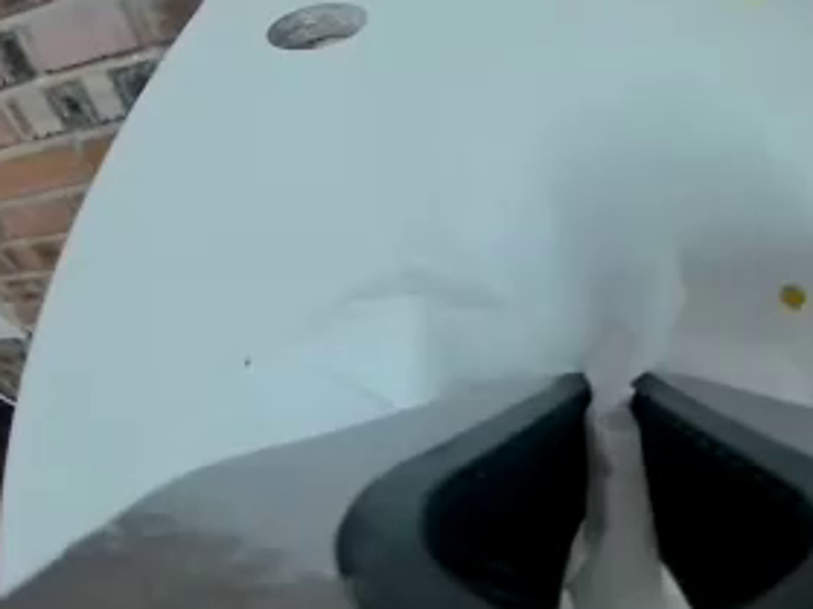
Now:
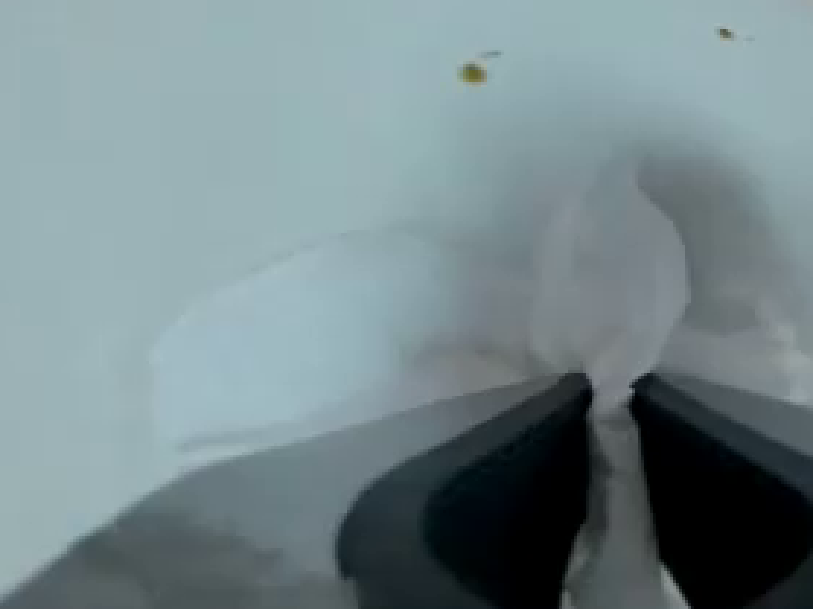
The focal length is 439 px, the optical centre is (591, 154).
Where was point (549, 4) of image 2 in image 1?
out of view
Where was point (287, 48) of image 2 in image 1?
out of view
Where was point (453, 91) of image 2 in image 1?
out of view
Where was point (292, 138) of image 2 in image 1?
out of view
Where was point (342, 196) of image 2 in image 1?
out of view
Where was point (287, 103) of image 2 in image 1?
out of view
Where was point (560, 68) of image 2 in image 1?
out of view
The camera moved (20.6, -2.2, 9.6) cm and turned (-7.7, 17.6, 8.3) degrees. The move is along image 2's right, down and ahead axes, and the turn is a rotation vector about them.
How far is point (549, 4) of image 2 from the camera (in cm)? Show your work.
In image 1: out of view, so can't triangulate
Depth ≈ 24.6 cm
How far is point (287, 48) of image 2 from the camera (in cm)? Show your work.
In image 1: out of view, so can't triangulate
Depth ≈ 17.1 cm
